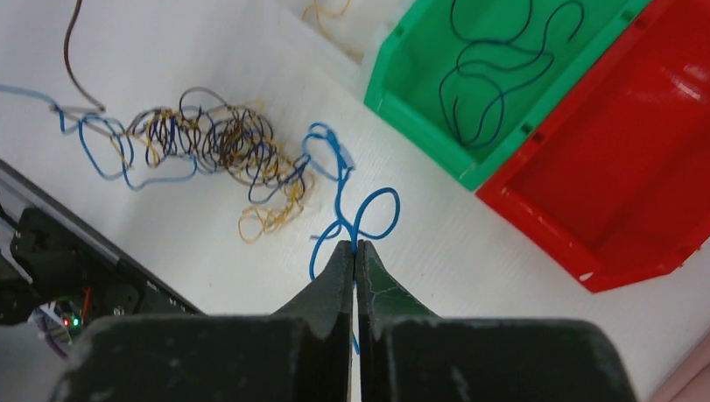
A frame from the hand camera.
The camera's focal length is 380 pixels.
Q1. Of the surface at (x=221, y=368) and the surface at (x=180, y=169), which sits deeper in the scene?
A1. surface at (x=180, y=169)

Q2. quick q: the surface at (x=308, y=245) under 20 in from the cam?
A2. Yep.

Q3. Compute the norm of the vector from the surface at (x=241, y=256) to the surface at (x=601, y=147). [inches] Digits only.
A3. 13.9

